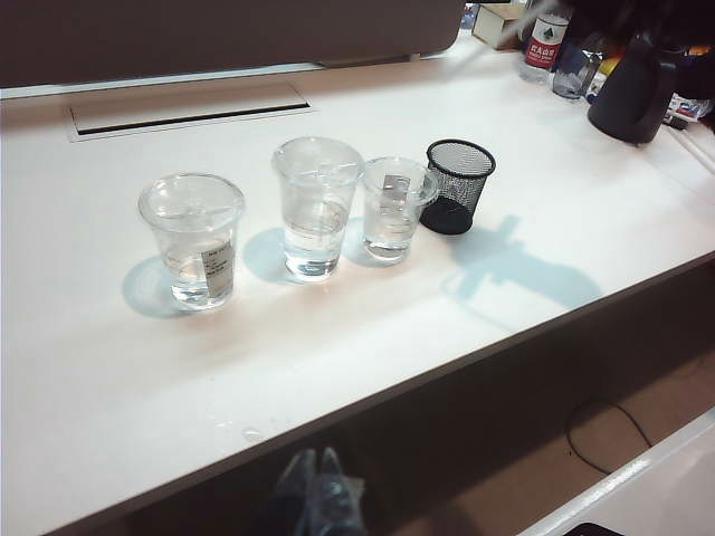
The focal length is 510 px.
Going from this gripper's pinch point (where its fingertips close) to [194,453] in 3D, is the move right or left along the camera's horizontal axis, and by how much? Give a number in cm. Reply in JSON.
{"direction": "left", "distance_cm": 13.8}

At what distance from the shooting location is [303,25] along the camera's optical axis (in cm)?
95.0

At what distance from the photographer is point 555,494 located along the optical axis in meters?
1.199

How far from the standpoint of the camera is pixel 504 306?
0.620 m

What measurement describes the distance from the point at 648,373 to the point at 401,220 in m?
1.268

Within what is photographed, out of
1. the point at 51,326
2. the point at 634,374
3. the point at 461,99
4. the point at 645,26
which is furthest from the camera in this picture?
the point at 634,374

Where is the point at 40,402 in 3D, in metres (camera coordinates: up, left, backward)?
(-0.118, 0.289, -0.450)

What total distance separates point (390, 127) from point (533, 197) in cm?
28.1

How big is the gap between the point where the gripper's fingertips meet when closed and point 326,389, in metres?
0.414

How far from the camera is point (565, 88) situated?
1.114m

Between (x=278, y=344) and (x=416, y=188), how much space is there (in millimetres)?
238

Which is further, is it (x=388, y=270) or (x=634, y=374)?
(x=634, y=374)

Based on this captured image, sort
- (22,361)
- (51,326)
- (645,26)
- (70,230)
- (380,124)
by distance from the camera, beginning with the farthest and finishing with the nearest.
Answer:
(380,124)
(70,230)
(51,326)
(22,361)
(645,26)

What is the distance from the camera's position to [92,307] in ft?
1.747

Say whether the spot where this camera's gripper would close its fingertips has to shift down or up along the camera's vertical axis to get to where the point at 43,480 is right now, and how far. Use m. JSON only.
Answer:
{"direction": "down", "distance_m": 0.130}

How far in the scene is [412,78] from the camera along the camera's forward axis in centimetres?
107.8

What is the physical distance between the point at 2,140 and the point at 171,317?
0.432m

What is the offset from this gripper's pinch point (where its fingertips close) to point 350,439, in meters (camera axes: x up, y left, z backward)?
(-0.374, 0.031, -1.132)

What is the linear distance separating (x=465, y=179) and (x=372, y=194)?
14.7cm

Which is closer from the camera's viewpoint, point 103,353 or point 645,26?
point 645,26

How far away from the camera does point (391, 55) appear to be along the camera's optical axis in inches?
43.37

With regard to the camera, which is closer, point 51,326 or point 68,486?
point 68,486

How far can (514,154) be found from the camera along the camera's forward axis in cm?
90.1

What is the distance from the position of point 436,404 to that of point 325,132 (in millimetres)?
793

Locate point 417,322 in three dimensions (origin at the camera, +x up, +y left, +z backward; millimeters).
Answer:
(-61, -58, -582)

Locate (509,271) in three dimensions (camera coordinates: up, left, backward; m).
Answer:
(-0.004, -0.188, -0.668)

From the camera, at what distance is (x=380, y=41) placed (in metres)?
1.062
